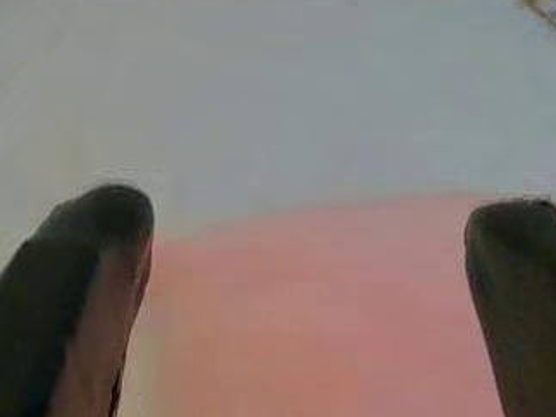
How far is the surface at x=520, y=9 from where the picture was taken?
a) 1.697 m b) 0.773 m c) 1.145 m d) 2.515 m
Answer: b) 0.773 m
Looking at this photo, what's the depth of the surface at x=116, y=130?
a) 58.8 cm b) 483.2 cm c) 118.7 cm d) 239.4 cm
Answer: a) 58.8 cm
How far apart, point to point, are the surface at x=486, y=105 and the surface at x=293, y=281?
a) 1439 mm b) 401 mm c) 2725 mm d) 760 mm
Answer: b) 401 mm
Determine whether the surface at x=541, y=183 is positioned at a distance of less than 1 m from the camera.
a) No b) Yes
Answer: b) Yes
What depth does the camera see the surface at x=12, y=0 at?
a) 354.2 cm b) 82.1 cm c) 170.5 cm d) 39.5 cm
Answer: b) 82.1 cm
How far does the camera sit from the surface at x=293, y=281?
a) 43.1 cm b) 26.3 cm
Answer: b) 26.3 cm
